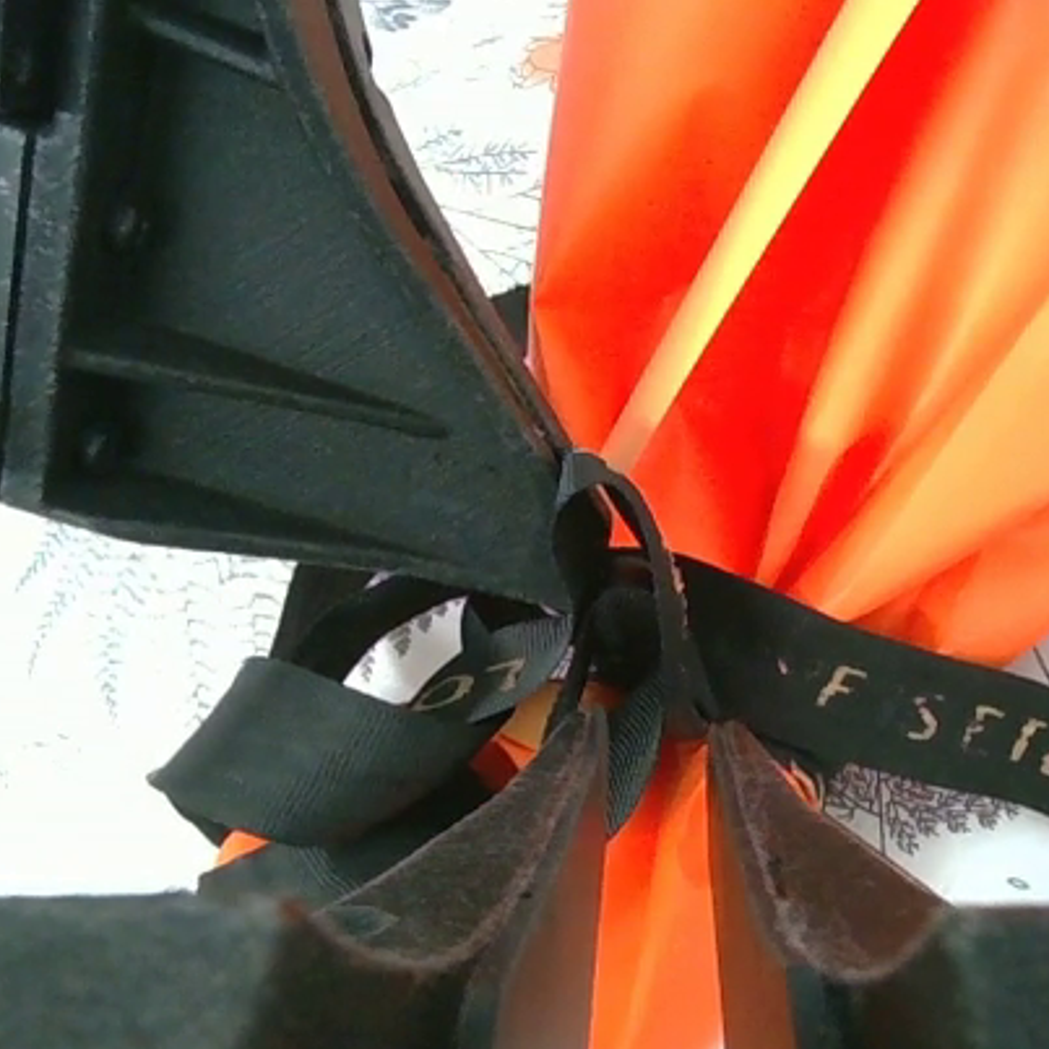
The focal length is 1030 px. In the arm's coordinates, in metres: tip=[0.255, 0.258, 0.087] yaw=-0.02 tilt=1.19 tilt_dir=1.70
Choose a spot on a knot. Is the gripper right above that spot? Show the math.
Knot: at (610, 628)
Spot straight below the gripper: (707, 764)
Offset right in the image ≈ -0.011 m
Offset up in the image ≈ 0.020 m
Image right, in the arm's axes = (cos(yaw), sin(yaw)) = (cos(-0.02), sin(-0.02)) = (1.000, -0.020)
Image up, in the arm's axes = (-sin(yaw), cos(yaw)) = (0.020, 1.000)
Move = offset right * image right + offset up * image up = -0.011 * (1.000, -0.020) + 0.020 * (0.020, 1.000) = (-0.011, 0.020) m
New position = tip + move = (0.255, 0.258) + (-0.011, 0.020) = (0.244, 0.278) m
Distance to move = sqrt((-0.011)^2 + 0.020^2) = 0.023 m
Lined up (within 0.02 m)? 0.023 >= 0.02, so no
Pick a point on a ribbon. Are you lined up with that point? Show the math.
Ribbon: at (998, 758)
Spot straight below the gripper: (707, 764)
Offset right in the image ≈ 0.045 m
Offset up in the image ≈ 0.003 m
Image right, in the arm's axes = (cos(yaw), sin(yaw)) = (cos(-0.02), sin(-0.02)) = (1.000, -0.020)
Image up, in the arm's axes = (-sin(yaw), cos(yaw)) = (0.020, 1.000)
Move = offset right * image right + offset up * image up = 0.045 * (1.000, -0.020) + 0.003 * (0.020, 1.000) = (0.045, 0.002) m
New position = tip + move = (0.255, 0.258) + (0.045, 0.002) = (0.300, 0.260) m
Distance to move = sqrt(0.045^2 + 0.002^2) = 0.045 m
Lined up (within 0.02 m)? 0.045 >= 0.02, so no
